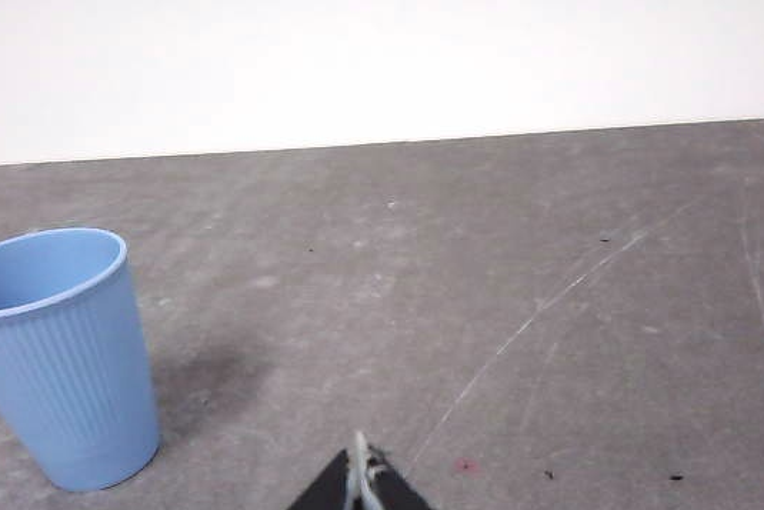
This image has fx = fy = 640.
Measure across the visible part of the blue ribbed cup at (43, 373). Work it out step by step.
Actual size ≈ 12.1 cm
Edges: (17, 237), (66, 488)
Apparent size = √((66 - 17)² + (488 - 237)²) = 256 px
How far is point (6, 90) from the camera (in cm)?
74.8
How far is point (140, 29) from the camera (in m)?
0.688
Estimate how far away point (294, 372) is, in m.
0.375
